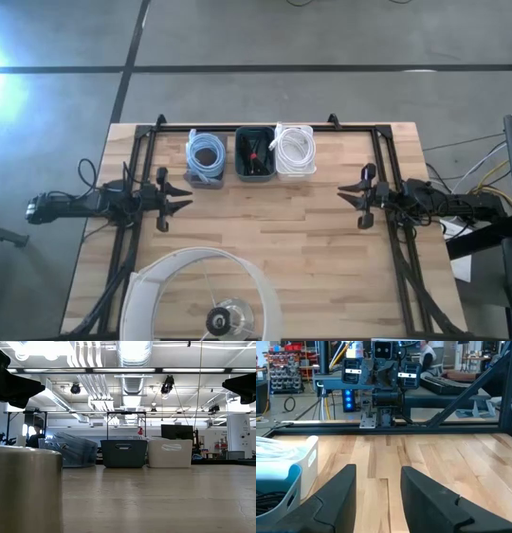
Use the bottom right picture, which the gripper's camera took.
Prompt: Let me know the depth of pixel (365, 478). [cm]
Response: About 42 centimetres.

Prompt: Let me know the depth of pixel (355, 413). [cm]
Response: About 75 centimetres.

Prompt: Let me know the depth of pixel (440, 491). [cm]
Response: About 8 centimetres.

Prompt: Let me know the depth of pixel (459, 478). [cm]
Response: About 44 centimetres.

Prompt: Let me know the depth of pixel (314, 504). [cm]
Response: About 7 centimetres.

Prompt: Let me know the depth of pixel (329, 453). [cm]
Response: About 51 centimetres.

